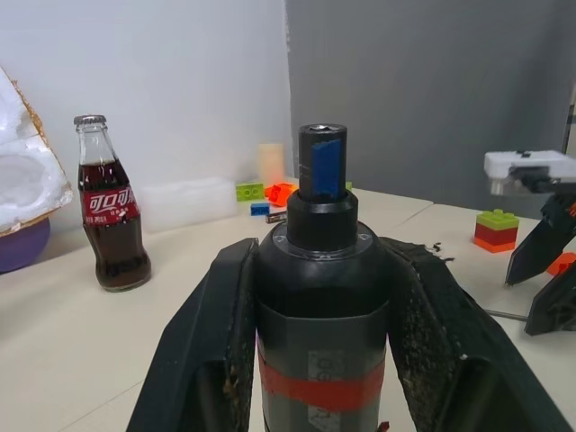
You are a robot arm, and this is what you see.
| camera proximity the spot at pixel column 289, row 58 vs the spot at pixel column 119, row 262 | the spot at pixel column 119, row 262 |
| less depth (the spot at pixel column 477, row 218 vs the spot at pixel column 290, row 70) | the spot at pixel column 477, row 218 |
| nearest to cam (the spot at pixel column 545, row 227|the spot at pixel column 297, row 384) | the spot at pixel column 297, row 384 |
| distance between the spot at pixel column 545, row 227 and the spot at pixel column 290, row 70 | 820 millimetres |
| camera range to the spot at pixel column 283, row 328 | 81 millimetres |
